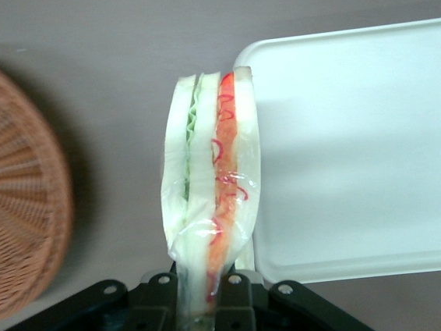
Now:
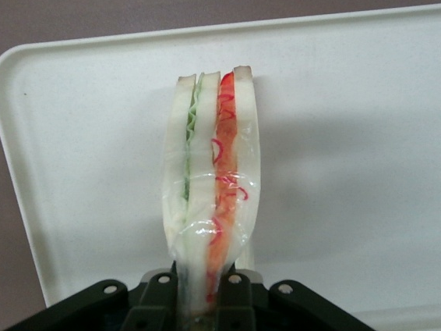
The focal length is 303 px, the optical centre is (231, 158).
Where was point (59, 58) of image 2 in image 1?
[276, 49]
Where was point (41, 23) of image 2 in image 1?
[266, 25]
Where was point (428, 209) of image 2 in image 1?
out of view
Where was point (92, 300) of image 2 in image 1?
on the gripper
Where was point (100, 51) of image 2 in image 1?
[306, 43]
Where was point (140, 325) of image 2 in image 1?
on the gripper
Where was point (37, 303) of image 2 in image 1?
hidden
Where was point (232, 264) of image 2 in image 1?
on the gripper
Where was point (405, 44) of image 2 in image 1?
out of view
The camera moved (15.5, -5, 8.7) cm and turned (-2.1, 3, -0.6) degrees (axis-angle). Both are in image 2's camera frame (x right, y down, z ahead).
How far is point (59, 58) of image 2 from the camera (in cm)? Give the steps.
Same point in image 1: (276, 49)
Lens distortion: small
Without the rotation = (276, 49) rotated by (2.1, -3, 0.6) degrees = (262, 37)
Parallax in x = 262 − 59 = 203 px
Pixels from centre = 262 − 231 = 31 px
Depth = (focal length × move right − pixels from centre × move ahead) ÷ parallax = (303 × 15.5 − 31 × 8.7) ÷ 203 = (4696.5 − 269.7) ÷ 203 = 4426.8 ÷ 203 = 21.8 cm
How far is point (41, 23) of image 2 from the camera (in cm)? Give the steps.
Same point in image 1: (266, 25)
Lens distortion: small
Without the rotation = (266, 25) rotated by (2.1, -3, 0.6) degrees = (252, 13)
Parallax in x = 252 − 41 = 211 px
Pixels from centre = 252 − 231 = 21 px
Depth = (focal length × move right − pixels from centre × move ahead) ÷ parallax = (303 × 15.5 − 21 × 8.7) ÷ 211 = (4696.5 − 182.7) ÷ 211 = 4513.8 ÷ 211 = 21.4 cm
